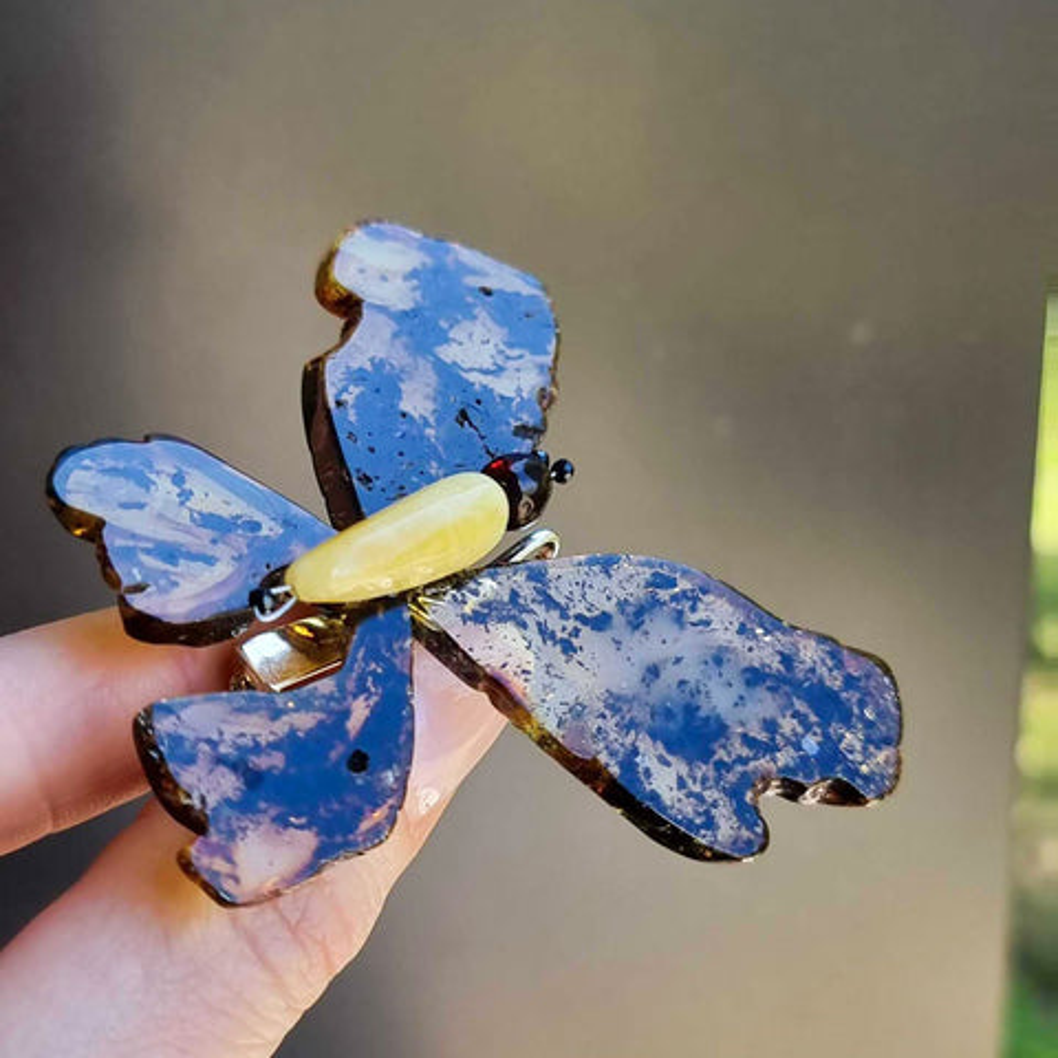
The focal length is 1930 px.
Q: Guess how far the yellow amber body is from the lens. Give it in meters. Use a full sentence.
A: From where the picture was taken, the yellow amber body is about 0.133 m away.
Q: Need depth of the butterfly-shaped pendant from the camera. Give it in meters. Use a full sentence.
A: In this image, the depth of the butterfly-shaped pendant is roughly 0.135 m.
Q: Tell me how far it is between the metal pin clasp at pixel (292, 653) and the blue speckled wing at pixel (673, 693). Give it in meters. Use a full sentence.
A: A string stretched from the metal pin clasp at pixel (292, 653) to the blue speckled wing at pixel (673, 693) would measure 0.028 m.
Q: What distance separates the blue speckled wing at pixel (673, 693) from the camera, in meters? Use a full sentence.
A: The depth at the blue speckled wing at pixel (673, 693) is 0.138 m.
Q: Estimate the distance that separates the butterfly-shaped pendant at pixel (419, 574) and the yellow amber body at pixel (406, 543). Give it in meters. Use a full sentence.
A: The vector from the butterfly-shaped pendant at pixel (419, 574) to the yellow amber body at pixel (406, 543) has a length of 0.003 m.
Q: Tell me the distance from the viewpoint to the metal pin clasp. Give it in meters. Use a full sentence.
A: Relative to the camera, the metal pin clasp sits at a depth of 0.140 m.
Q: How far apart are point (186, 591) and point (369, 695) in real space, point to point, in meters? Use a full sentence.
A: The actual distance between point (186, 591) and point (369, 695) is close to 0.015 m.
